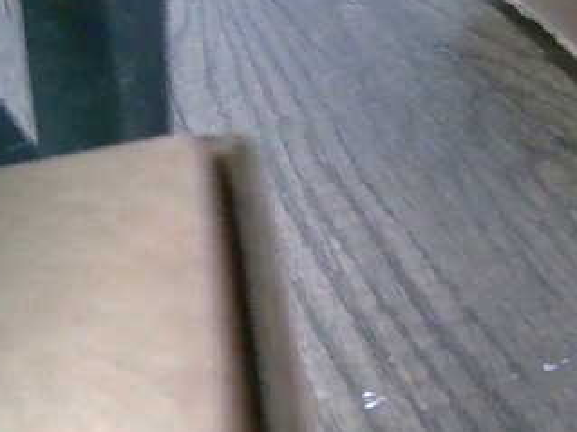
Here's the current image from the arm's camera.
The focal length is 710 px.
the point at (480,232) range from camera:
21.7 centimetres
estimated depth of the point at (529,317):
19.0 centimetres
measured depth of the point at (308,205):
24.0 centimetres
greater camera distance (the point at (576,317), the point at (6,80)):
the point at (6,80)
